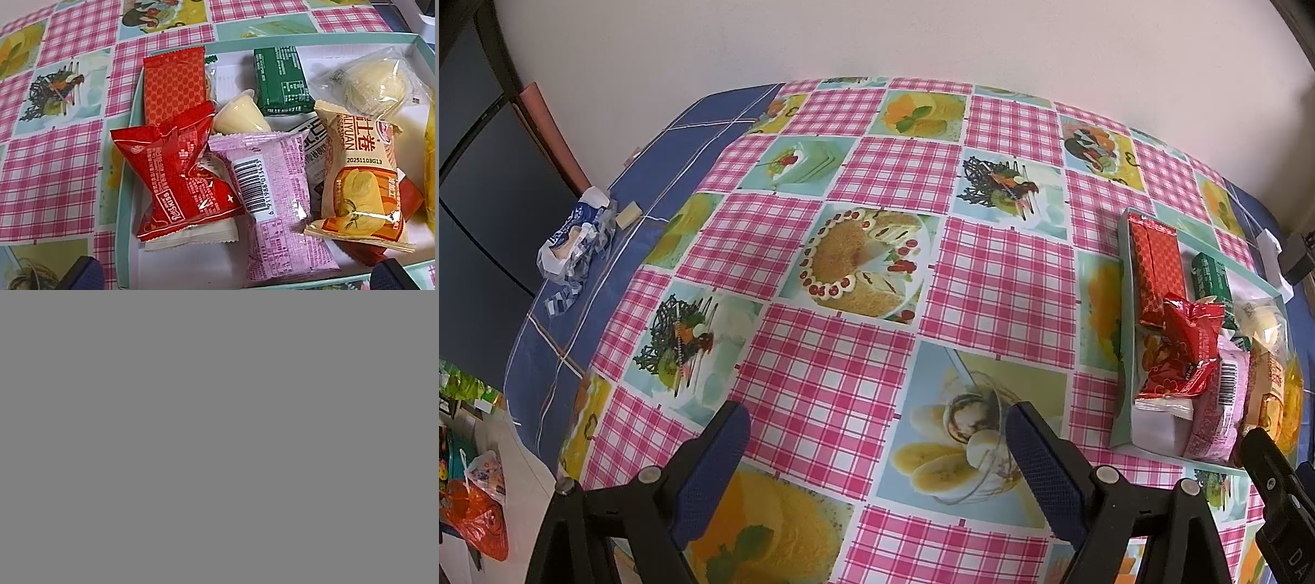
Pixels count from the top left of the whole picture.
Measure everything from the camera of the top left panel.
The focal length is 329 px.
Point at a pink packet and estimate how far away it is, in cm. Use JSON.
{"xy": [274, 199], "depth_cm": 19.3}
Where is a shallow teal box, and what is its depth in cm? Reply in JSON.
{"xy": [123, 215], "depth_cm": 22.5}
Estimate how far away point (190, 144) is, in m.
0.198
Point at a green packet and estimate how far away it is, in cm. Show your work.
Position in the image: (281, 82)
Endpoints: (257, 83), (305, 79)
Size in the image = √((305 − 257)² + (83 − 79)²) = 48 px
Real size ≈ 4.2 cm
Depth = focal length × real size / size in the image = 329 × 4.2 / 48 = 28.8 cm
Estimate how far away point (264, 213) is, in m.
0.192
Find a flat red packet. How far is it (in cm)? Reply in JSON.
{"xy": [174, 85], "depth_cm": 27.5}
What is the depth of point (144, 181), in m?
0.191
